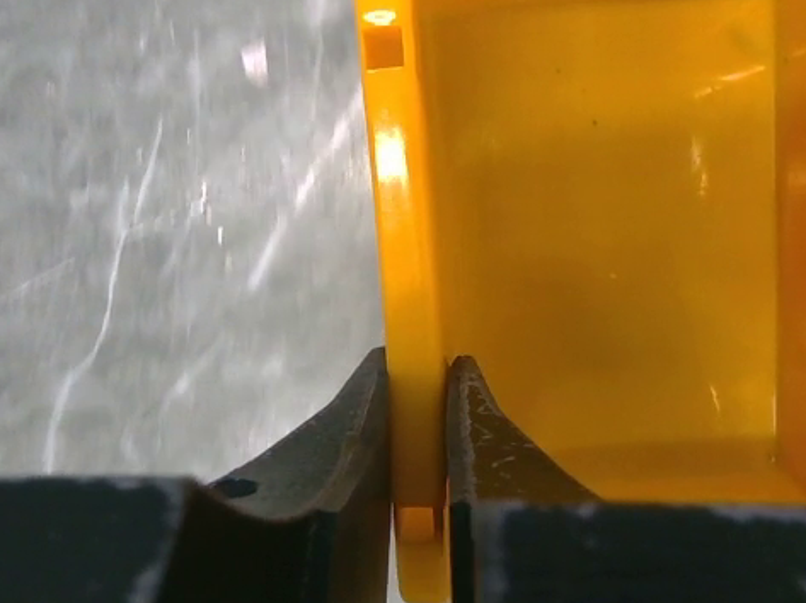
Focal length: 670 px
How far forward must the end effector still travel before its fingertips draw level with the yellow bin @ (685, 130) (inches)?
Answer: The yellow bin @ (685, 130): 2.9 in.
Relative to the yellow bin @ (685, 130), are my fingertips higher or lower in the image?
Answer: In the image, the fingertips appear lower than the yellow bin @ (685, 130).
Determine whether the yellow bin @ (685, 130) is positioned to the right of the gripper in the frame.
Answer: yes
